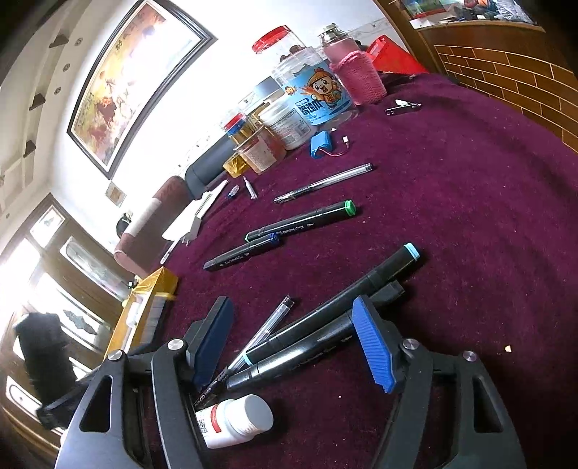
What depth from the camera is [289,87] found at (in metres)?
0.32

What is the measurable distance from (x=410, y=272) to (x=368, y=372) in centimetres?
6.9

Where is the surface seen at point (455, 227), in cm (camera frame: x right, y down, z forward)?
(11.5, -1.2, 12.4)

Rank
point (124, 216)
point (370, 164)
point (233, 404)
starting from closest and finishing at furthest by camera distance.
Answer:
point (233, 404) → point (370, 164) → point (124, 216)

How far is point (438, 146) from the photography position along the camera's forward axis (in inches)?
6.95

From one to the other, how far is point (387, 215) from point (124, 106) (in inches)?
93.55

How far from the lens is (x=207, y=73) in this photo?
4.144ft

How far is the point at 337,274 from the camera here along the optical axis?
171mm

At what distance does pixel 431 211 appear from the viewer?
5.73 inches

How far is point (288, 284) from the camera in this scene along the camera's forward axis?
0.653 ft

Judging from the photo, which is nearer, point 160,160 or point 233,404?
point 233,404

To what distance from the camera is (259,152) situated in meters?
0.42

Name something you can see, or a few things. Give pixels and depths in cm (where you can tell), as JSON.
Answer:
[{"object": "plush maroon cloth", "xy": [469, 224], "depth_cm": 11.7}, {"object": "clear pen", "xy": [265, 330]}, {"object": "white bottle", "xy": [231, 420], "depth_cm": 10.1}]

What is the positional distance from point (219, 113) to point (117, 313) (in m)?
2.94

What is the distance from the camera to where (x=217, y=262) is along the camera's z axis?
0.977 ft

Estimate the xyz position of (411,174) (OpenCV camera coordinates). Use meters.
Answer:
(0.115, -0.066, 0.182)

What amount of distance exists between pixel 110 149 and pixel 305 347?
8.749 ft

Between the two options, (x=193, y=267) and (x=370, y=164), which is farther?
(x=193, y=267)
